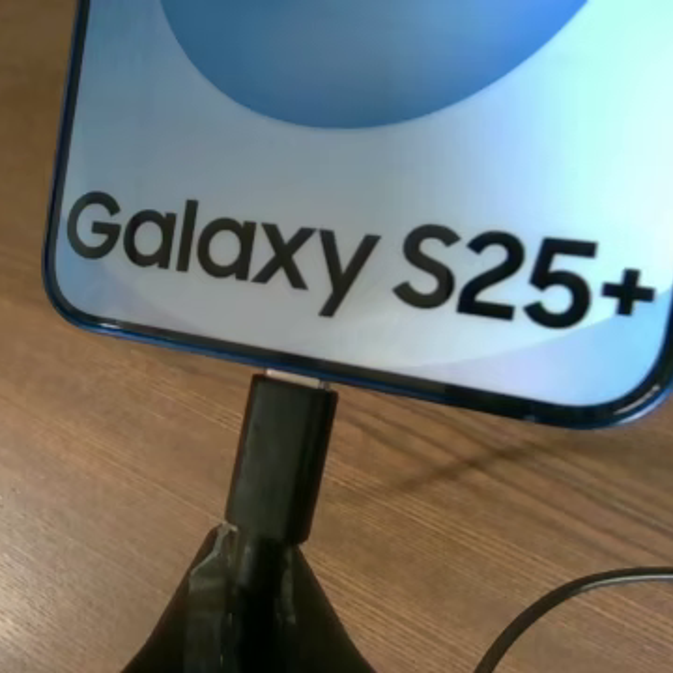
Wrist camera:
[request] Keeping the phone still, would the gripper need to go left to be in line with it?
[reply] No
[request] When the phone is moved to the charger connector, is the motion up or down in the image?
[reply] Down
